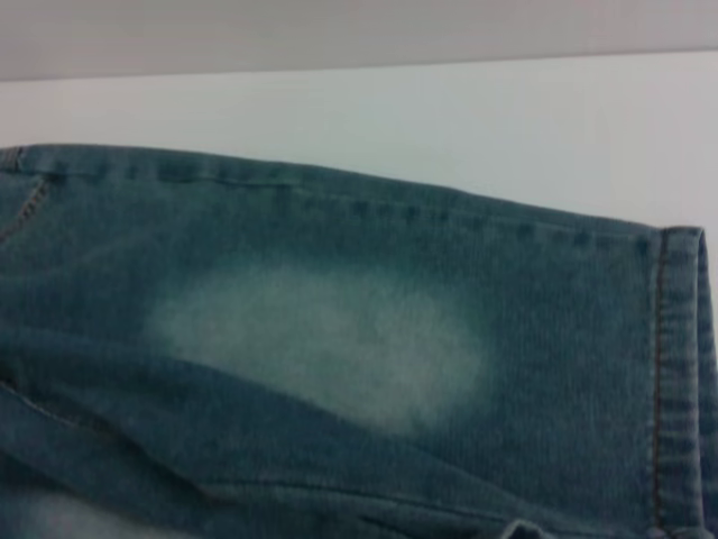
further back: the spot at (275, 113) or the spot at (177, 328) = spot at (275, 113)
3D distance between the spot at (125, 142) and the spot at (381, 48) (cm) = 17.2
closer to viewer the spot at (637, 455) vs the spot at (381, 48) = spot at (637, 455)
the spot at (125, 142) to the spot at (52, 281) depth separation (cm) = 7.6
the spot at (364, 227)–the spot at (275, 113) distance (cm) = 12.1
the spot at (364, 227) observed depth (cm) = 35.1
